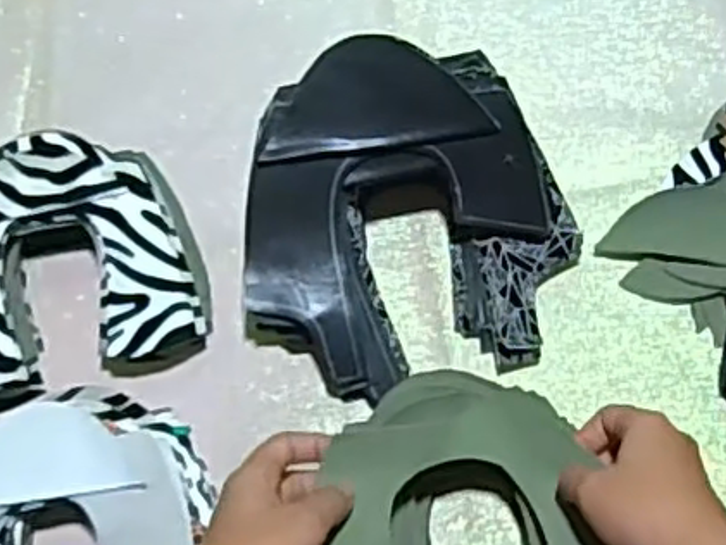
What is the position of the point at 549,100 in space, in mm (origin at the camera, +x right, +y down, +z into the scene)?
(134, -123, 691)

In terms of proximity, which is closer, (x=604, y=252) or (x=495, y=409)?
(x=495, y=409)

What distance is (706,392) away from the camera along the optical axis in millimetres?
586

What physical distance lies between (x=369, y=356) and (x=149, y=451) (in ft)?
0.431

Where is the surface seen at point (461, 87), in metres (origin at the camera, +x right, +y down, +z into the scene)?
(0.060, -0.113, 0.591)

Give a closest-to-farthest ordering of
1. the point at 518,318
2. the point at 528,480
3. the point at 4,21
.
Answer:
the point at 528,480
the point at 518,318
the point at 4,21

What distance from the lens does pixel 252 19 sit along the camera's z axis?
2.512ft

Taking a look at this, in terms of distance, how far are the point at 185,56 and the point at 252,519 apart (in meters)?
0.412

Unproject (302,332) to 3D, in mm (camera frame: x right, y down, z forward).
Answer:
(-34, 34, 614)

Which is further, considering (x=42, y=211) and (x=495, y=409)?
(x=42, y=211)

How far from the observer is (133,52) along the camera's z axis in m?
0.764

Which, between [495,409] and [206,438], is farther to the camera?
[206,438]

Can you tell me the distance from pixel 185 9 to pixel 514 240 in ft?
1.090

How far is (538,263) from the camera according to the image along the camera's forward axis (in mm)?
620

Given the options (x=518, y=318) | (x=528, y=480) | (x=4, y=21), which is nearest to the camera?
(x=528, y=480)

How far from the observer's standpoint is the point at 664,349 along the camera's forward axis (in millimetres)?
604

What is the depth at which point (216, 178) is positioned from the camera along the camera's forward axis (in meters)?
0.709

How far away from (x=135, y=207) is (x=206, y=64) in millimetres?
167

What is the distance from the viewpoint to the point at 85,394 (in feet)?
2.034

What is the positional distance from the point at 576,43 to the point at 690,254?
19.4 centimetres

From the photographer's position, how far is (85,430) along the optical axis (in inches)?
23.16

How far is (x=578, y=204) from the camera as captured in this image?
0.648 m

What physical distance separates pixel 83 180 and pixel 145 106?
120mm
